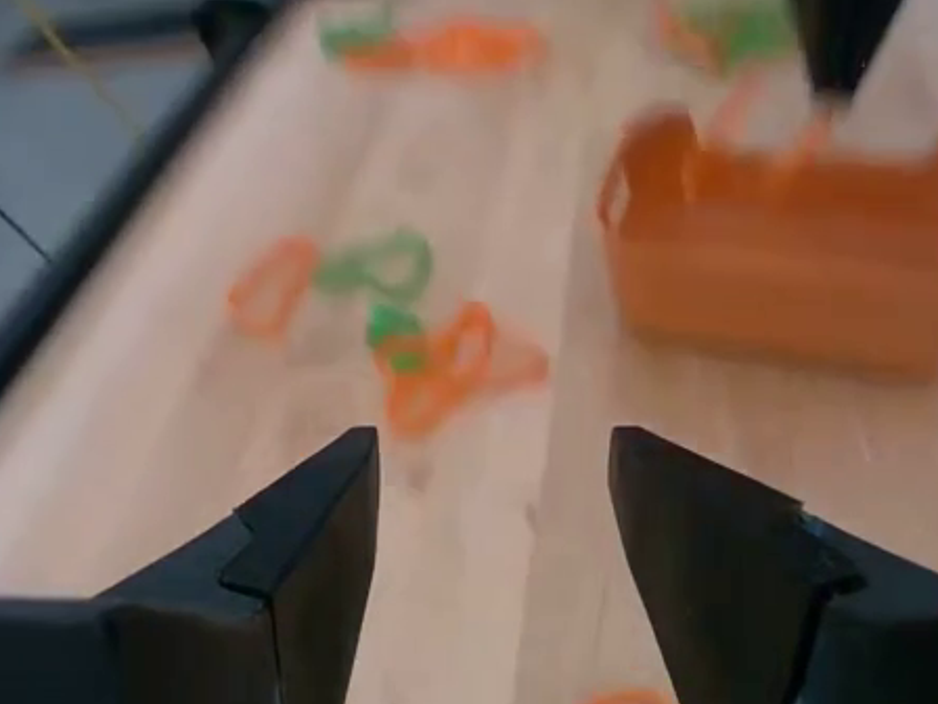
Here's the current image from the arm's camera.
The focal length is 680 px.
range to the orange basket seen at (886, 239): 30 centimetres
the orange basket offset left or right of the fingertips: Right 19 centimetres
